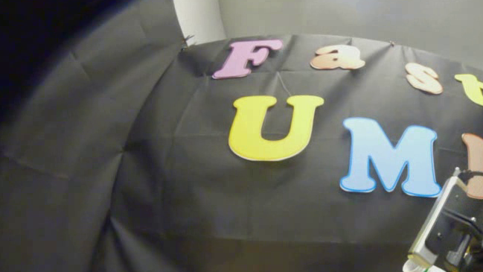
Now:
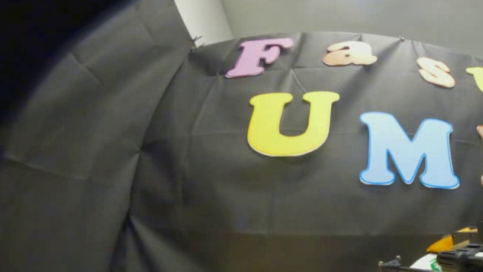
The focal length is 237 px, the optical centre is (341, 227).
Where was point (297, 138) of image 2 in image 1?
[278, 143]
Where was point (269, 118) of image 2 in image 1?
[251, 121]
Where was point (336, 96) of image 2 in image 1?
[321, 100]
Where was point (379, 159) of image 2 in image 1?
[360, 165]
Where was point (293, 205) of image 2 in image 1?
[272, 210]
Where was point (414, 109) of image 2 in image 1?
[399, 116]
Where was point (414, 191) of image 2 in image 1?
[394, 199]
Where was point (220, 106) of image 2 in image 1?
[204, 107]
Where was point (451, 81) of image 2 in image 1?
[438, 88]
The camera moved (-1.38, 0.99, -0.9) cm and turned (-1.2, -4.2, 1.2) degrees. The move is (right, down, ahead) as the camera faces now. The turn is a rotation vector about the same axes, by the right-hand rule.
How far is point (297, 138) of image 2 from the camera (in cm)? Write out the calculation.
In image 1: (278, 143)
Lens distortion: too large to triangulate
Depth by eye ≈ 78.4 cm
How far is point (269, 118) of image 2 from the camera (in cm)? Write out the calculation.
In image 1: (251, 121)
Lens distortion: too large to triangulate
Depth by eye ≈ 77.5 cm
